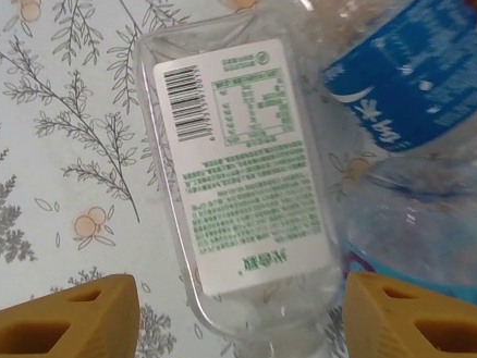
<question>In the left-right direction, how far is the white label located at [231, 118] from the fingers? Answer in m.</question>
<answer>0.003 meters left</answer>
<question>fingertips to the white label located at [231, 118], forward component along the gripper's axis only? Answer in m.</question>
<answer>0.085 meters</answer>
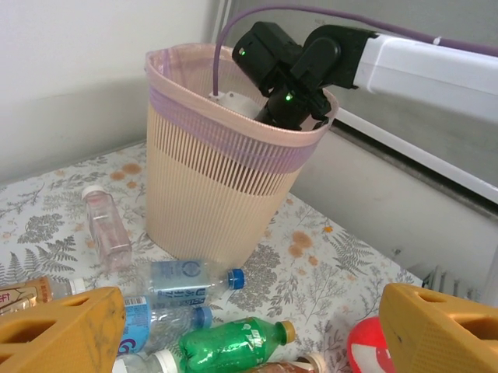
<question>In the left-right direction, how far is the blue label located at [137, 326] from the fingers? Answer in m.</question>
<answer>0.130 meters left</answer>
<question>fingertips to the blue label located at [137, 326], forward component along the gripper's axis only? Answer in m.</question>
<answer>0.179 meters</answer>
